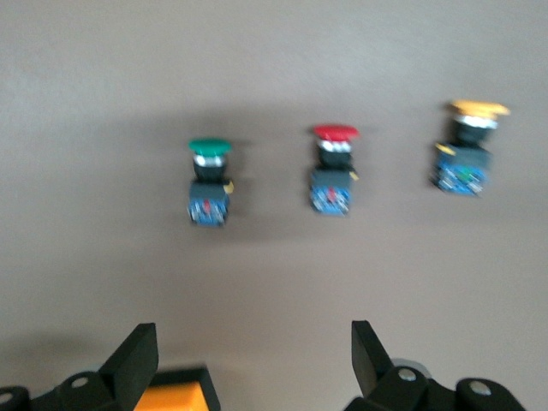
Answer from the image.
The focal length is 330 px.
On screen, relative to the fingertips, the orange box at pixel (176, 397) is lower.
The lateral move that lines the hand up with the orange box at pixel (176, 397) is 9.8cm left.
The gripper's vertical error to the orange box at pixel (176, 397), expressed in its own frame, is 17.6cm down.
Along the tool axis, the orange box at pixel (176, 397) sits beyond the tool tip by 18.4cm.
